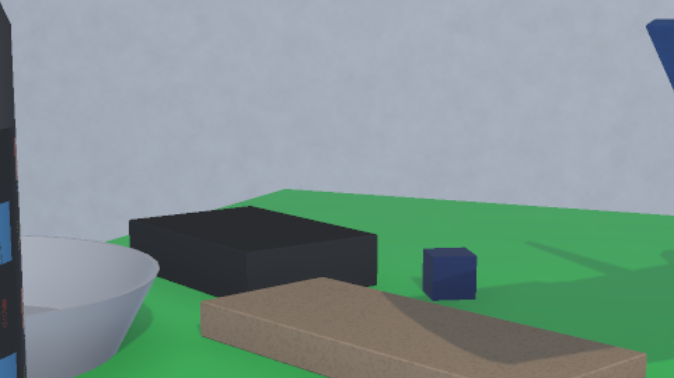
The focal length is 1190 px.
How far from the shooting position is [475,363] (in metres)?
0.580

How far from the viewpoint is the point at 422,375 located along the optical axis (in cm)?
57.7

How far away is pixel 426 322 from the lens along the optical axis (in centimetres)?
65.7

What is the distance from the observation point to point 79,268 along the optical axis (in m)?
0.762
